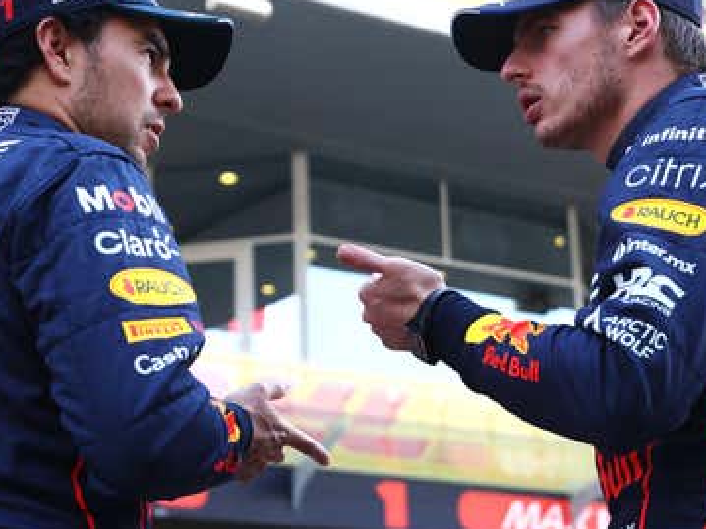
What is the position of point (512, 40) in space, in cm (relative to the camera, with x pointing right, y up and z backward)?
(33, 46, -319)

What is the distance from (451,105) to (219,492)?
4949 millimetres

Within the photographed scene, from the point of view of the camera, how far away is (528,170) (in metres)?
18.9

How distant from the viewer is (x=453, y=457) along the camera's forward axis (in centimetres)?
1651

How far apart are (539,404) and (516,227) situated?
56.7 feet

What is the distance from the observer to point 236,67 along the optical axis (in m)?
15.9

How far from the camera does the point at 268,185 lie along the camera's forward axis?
18.2m

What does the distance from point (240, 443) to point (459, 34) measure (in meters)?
1.11

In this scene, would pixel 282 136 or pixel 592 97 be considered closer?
pixel 592 97

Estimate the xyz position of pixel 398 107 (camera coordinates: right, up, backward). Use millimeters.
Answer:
(497, 1730, -17081)

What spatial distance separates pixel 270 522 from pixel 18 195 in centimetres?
1345

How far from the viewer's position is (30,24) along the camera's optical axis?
9.07 feet

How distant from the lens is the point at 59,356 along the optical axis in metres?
2.30

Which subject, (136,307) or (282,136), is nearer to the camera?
(136,307)

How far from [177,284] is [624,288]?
2.28 feet

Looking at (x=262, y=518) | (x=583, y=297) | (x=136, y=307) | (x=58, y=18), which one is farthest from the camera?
(x=583, y=297)

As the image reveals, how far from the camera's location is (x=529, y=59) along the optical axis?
3015 millimetres

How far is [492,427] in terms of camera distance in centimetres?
1679

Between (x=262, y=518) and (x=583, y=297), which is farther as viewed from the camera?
(x=583, y=297)

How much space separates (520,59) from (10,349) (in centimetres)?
119

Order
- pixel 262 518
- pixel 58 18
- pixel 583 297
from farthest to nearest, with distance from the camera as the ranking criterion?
pixel 583 297, pixel 262 518, pixel 58 18

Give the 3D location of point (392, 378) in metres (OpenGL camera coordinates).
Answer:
(0.42, -1.21, -16.50)

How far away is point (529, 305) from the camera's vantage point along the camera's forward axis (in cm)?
1921
